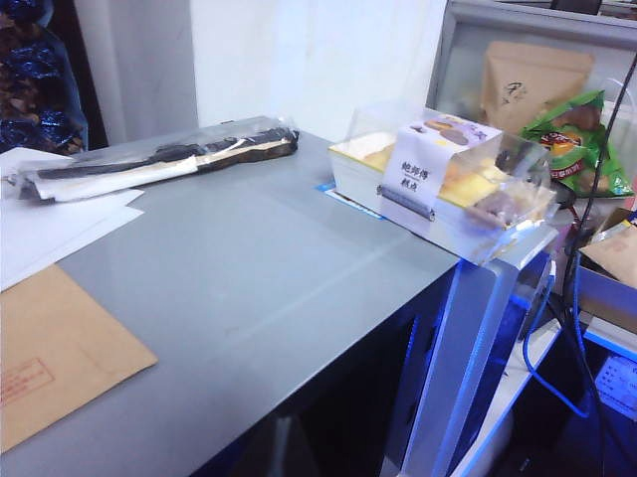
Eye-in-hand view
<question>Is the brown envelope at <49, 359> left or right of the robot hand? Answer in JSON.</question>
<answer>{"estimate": "left"}</answer>
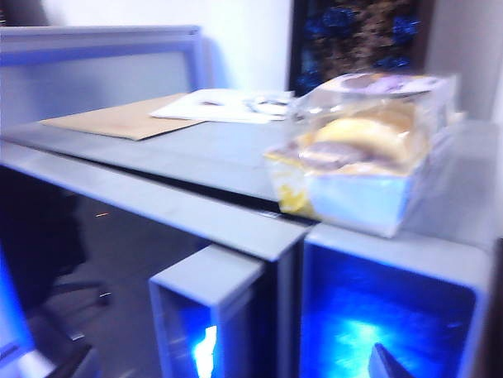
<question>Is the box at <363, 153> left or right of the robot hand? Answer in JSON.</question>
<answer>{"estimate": "right"}</answer>
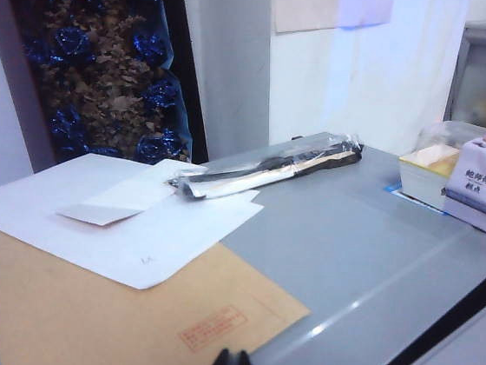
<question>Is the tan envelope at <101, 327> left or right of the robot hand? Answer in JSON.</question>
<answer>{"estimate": "left"}</answer>
